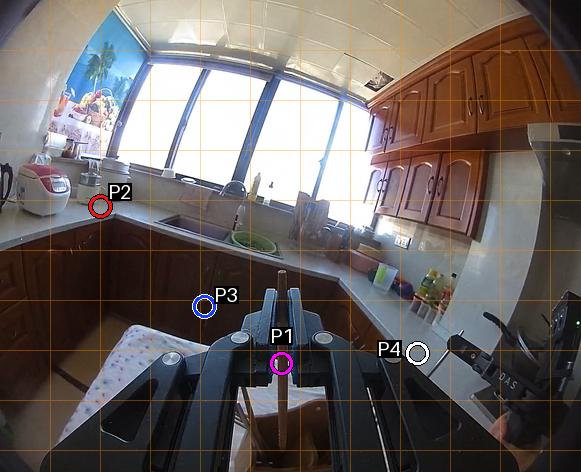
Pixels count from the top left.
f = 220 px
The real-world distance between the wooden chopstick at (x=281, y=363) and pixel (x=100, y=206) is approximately 1552 millimeters.
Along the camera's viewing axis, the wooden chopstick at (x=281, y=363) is 109 millimeters out.
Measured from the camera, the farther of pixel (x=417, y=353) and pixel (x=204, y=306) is pixel (x=204, y=306).
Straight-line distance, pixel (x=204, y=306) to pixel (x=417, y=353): 1148 millimeters.
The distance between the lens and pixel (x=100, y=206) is 1098 millimeters.
